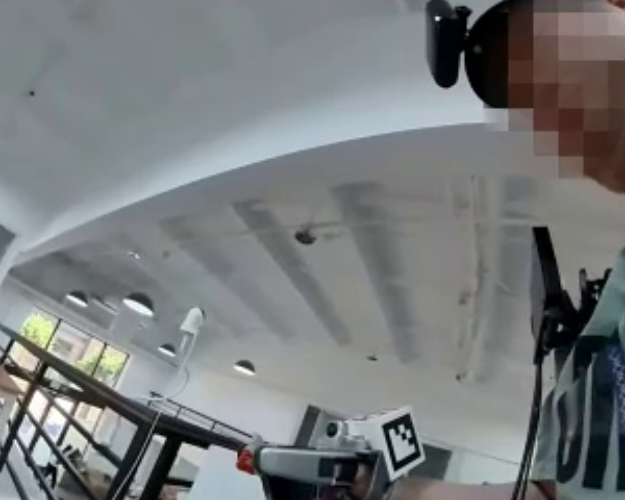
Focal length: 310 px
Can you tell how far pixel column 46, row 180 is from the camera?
Depth: 404.7 centimeters.
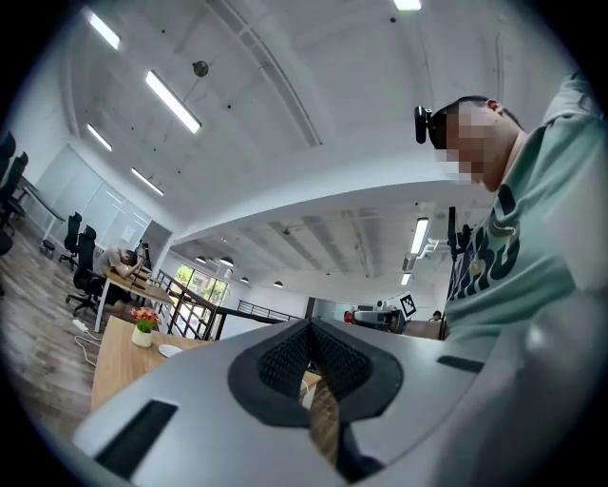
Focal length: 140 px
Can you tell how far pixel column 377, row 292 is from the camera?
Depth: 565.1 centimeters.
